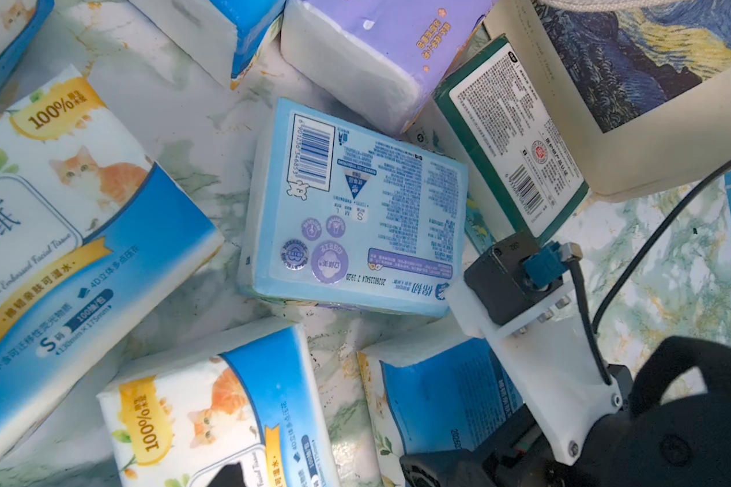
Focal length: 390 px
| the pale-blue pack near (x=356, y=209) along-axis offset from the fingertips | 0.15 m |
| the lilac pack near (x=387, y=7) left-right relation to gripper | right |
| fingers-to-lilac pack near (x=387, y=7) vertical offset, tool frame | 0.11 m up |
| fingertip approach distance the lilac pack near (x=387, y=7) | 0.21 m |
